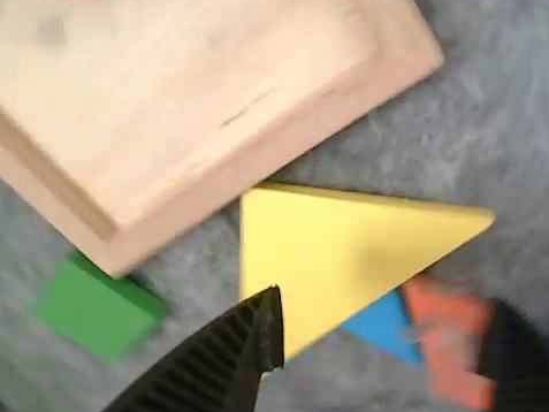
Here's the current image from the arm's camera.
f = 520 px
If the robot was trying to centre the blue triangle at column 380, row 325, did its aim overshoot to the right? Answer: no
If the photo were cut along a vertical line running between the green square and the blue triangle at column 380, row 325, which piece would hold the green square, the left or right one? Answer: left
Would panning the wrist camera slightly right bring the green square nearer the image centre? Answer: no
